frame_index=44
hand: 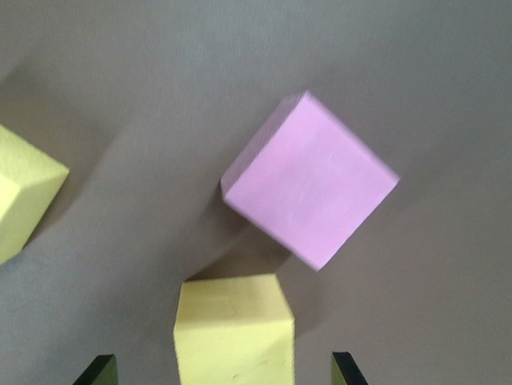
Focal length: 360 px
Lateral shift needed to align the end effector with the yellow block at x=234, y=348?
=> Right 0.4 centimetres
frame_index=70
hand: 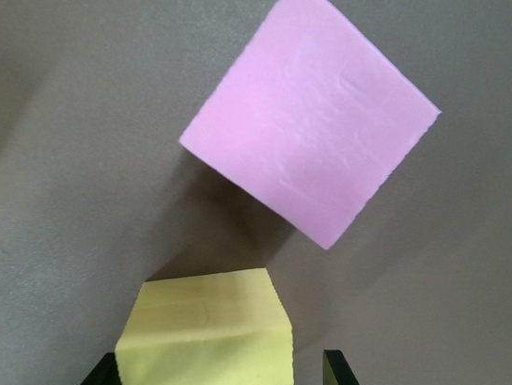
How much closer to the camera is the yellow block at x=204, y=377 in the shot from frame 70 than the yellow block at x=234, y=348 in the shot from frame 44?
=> 6.3 centimetres
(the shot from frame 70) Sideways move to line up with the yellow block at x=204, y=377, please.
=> Left 0.5 centimetres
